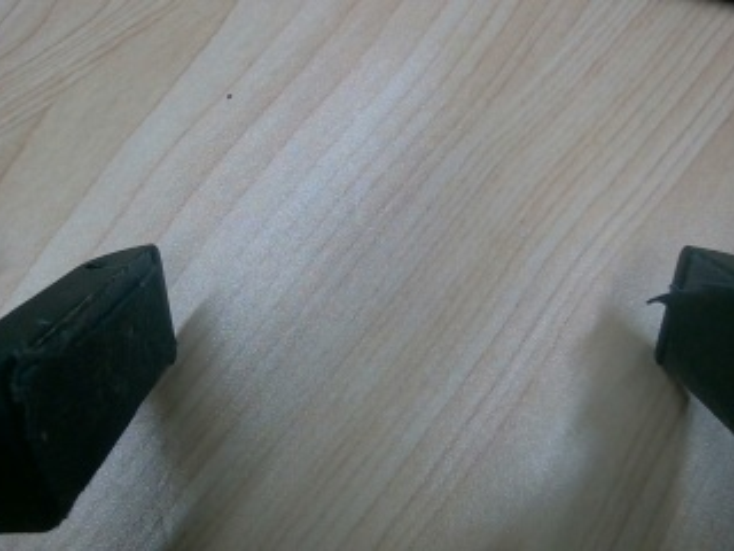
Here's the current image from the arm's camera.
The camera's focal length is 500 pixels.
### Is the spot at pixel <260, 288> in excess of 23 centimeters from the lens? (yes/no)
no

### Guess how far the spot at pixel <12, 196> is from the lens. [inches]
4.3 inches

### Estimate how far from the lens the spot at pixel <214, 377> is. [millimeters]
94 millimeters

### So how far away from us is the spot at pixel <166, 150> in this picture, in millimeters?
114 millimeters

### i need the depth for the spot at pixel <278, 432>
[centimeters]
9.0 centimeters

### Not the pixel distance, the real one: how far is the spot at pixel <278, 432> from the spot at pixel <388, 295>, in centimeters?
3.3 centimeters

